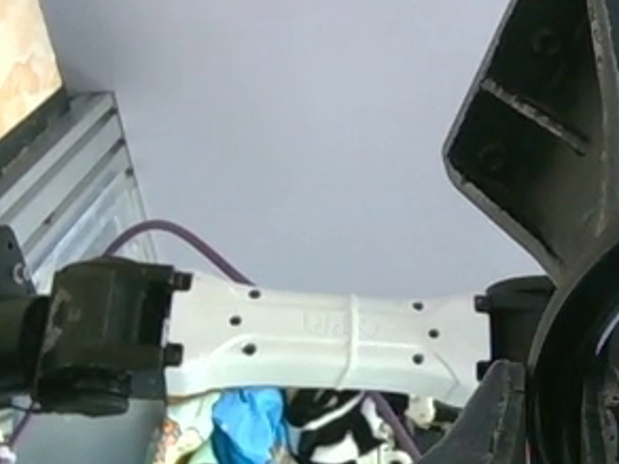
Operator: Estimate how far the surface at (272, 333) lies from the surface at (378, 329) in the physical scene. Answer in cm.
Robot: About 6.3 centimeters
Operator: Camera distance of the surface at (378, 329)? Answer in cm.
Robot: About 57.5 centimeters
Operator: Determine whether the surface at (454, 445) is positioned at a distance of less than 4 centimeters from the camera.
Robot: No
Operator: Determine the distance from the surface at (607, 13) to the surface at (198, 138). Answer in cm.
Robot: About 72.8 centimeters
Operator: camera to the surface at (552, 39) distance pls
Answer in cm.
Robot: About 21.1 centimeters
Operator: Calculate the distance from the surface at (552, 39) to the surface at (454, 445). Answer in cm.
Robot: About 13.2 centimeters
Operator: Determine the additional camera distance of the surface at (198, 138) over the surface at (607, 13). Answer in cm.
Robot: About 71.0 centimeters
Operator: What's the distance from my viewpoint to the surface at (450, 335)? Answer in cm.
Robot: About 58.0 centimeters
